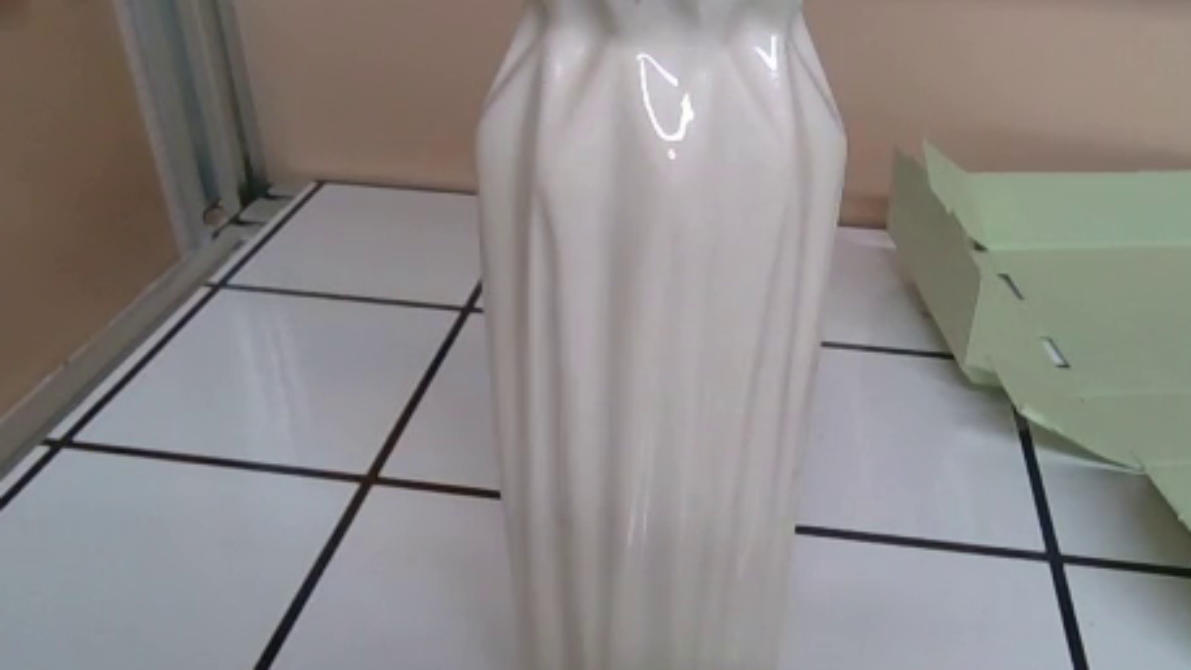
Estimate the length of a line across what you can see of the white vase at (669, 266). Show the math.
True size ≈ 5.4 cm
Edges: (482, 264), (826, 268)
Size in pixels = √((826 − 482)² + (268 − 264)²) = 344 px
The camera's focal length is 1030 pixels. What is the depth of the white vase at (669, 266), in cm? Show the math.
Distance = focal length × true size / size in pixels = 1030 × 5.4 / 344 = 16.2 cm
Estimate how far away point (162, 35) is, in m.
0.450
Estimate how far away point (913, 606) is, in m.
0.271
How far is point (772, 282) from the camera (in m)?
0.156
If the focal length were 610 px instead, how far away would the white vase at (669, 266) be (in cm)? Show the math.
Distance = focal length × true size / size in pixels = 610 × 5.4 / 344 = 9.6 cm
